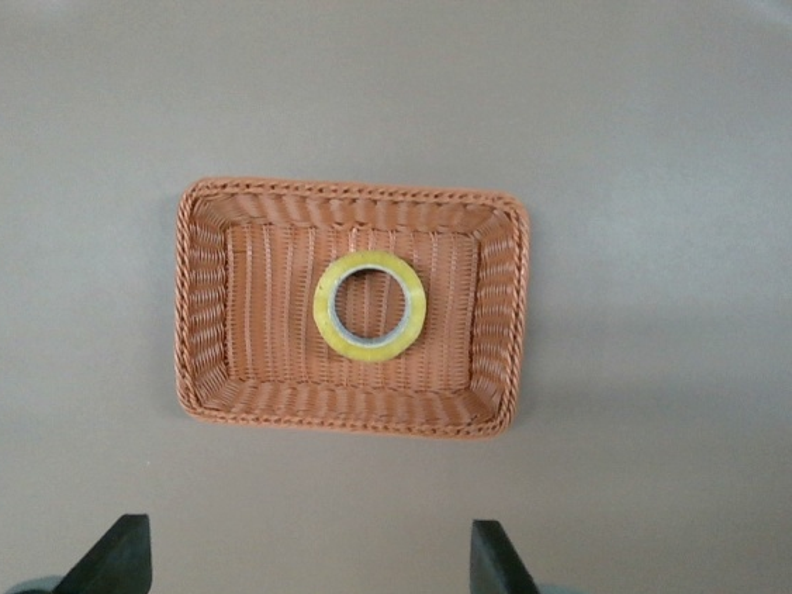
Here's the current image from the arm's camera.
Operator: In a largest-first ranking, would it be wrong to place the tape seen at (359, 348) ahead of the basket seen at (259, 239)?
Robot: yes
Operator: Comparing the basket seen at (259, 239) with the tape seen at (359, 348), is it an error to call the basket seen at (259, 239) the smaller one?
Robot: yes
